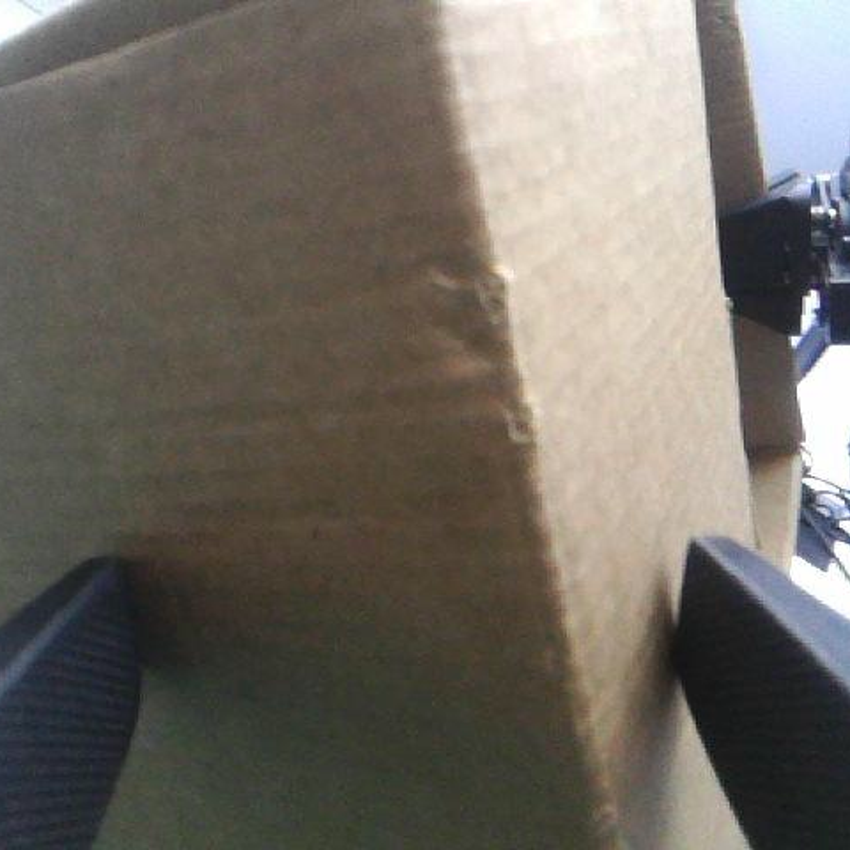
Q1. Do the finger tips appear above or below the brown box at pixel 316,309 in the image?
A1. Below

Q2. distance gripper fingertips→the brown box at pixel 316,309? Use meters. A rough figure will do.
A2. Approximately 0.05 meters

